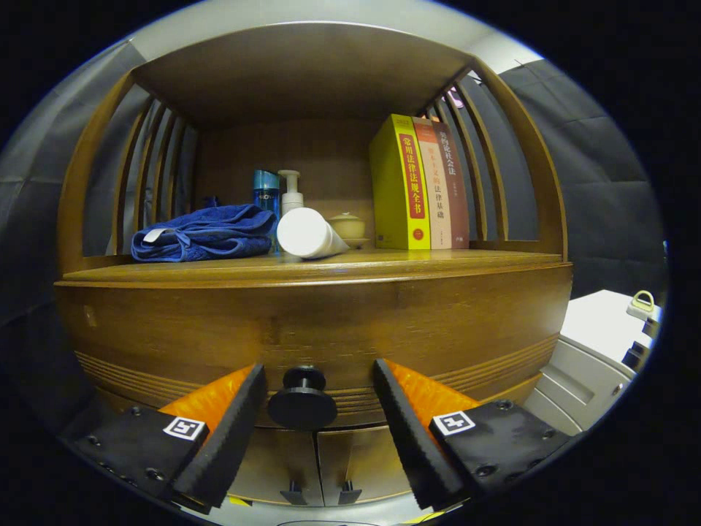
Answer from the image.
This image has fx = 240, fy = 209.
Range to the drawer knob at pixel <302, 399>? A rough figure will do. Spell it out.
one hundred six millimetres

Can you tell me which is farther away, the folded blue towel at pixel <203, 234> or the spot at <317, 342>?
the folded blue towel at pixel <203, 234>

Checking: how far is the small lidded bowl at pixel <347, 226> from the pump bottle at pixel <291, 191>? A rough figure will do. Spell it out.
one hundred forty-seven millimetres

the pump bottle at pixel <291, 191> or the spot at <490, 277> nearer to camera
the spot at <490, 277>

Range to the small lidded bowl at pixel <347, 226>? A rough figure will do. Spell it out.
four hundred forty-two millimetres

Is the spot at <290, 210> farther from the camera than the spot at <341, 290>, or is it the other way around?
the spot at <290, 210>

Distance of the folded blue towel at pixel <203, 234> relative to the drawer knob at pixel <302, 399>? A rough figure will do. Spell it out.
two hundred twenty-six millimetres

